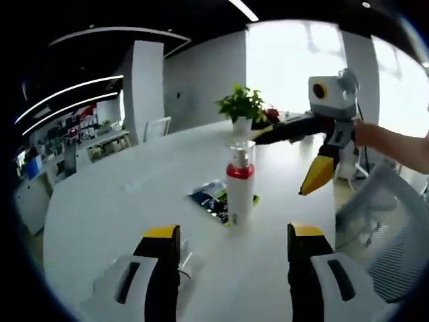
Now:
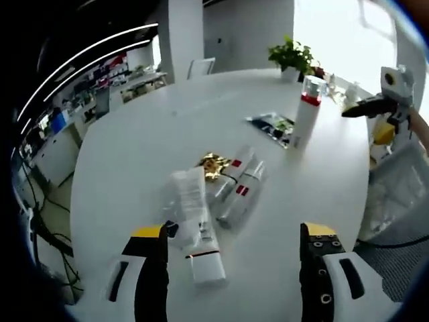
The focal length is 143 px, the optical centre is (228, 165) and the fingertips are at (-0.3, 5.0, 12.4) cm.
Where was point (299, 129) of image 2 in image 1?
[233, 206]
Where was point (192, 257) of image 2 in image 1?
out of view
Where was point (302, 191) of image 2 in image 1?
[245, 276]
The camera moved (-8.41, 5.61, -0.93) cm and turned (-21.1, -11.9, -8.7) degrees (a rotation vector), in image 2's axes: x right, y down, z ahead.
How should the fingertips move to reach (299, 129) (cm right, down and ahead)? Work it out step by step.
In image 1: (233, 206)
Lens distortion: too large to triangulate
Depth by eye ≈ 24.8 cm
Right of the camera ≈ 13.9 cm
Down from the camera ≈ -7.1 cm
Offset = (right, down, depth) - fingertips = (13.9, -7.1, 24.8) - (-0.3, 5.0, 12.4) = (14.2, -12.1, 12.4) cm
Would closing now pinch that exact spot? no
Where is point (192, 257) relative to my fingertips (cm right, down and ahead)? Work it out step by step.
In image 1: out of view, so can't triangulate
Depth by eye ≈ 13.1 cm
Right of the camera ≈ -4.0 cm
Down from the camera ≈ 10.2 cm
Offset = (right, down, depth) - fingertips = (-4.0, 10.2, 13.1) - (-0.3, 5.0, 12.4) = (-3.7, 5.2, 0.7) cm
Would closing now pinch that exact spot? no
